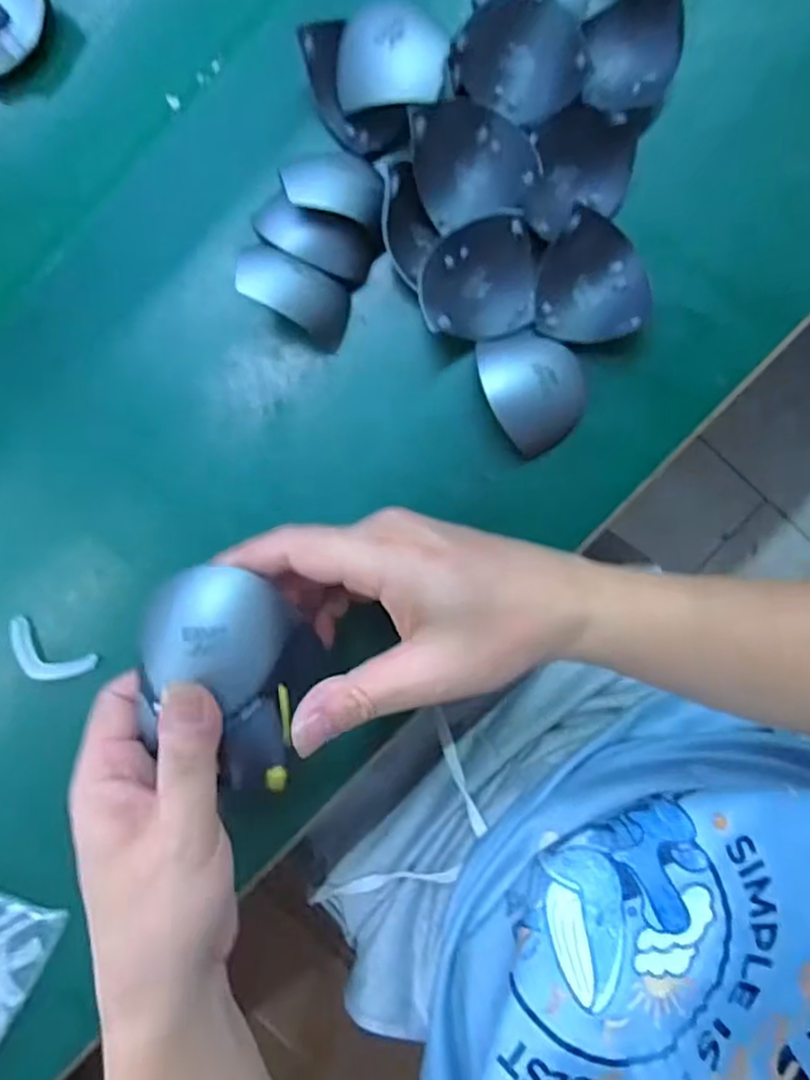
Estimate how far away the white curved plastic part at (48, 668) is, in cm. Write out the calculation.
Edge pixels: (9, 622), (95, 668)
True size ≈ 5.1 cm
Size in pixels = √((95 - 9)² + (668 - 622)²) = 98 px
Focal length ≈ 670 px
Distance = focal length · true size / size in pixels = 670 · 5.1 / 98 = 34.9 cm
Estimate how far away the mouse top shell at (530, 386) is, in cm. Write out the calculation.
Edge pixels: (518, 333), (551, 448)
True size ≈ 6.0 cm
Size in pixels = √((551 - 518)² + (448 - 333)²) = 120 px
Distance = focal length · true size / size in pixels = 670 · 6.0 / 120 = 33.5 cm
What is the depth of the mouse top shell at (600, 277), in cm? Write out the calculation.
Edge pixels: (587, 208), (587, 345)
True size ≈ 6.7 cm
Size in pixels = 345 - 208 = 137 px
Distance = focal length · true size / size in pixels = 670 · 6.7 / 137 = 32.8 cm
